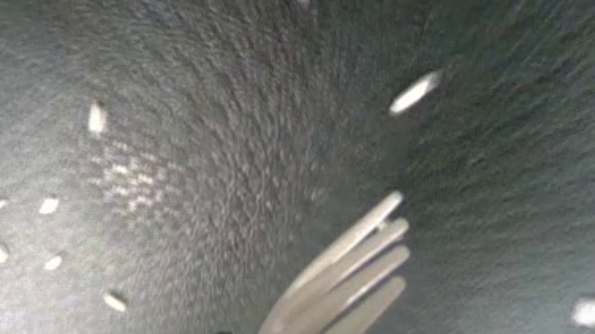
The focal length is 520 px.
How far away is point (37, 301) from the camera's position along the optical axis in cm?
14.4

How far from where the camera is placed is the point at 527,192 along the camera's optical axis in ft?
0.28

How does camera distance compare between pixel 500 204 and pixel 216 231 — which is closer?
pixel 500 204

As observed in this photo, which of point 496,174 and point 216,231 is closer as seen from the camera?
point 496,174

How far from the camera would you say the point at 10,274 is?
0.14 m

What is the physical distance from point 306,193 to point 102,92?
0.04 meters

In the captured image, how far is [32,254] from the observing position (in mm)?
132

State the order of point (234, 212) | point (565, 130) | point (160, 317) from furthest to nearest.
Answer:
1. point (160, 317)
2. point (234, 212)
3. point (565, 130)

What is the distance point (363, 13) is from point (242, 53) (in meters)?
0.02

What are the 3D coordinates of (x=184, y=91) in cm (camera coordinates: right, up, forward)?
(-2.1, 1.4, 9.3)

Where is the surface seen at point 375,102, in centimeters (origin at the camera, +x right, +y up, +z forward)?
(1.2, 1.0, 8.4)

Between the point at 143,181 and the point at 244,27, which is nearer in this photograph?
the point at 244,27

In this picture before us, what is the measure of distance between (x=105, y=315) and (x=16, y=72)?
0.07m

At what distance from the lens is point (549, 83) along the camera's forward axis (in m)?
0.07

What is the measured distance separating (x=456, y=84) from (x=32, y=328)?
0.14 metres

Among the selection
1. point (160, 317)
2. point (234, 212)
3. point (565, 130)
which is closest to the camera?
point (565, 130)

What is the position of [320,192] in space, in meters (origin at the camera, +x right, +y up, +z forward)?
(0.004, -0.005, 0.096)

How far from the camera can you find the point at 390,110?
0.08m

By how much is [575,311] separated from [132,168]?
87 millimetres

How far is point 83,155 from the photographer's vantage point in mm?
105

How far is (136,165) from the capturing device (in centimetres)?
10.3

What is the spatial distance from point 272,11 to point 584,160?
5.2 centimetres

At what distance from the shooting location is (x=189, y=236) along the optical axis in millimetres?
111
